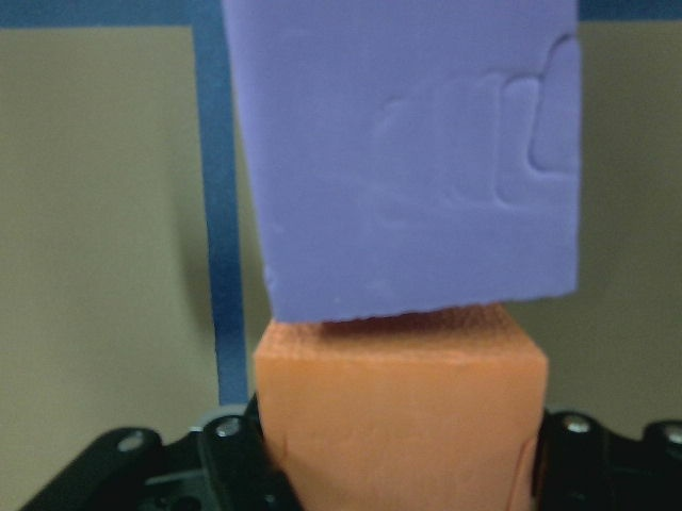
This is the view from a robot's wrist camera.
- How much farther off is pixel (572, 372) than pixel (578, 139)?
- ~0.078 m.
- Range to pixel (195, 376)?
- ~0.165 m.
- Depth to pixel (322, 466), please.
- ~0.107 m.
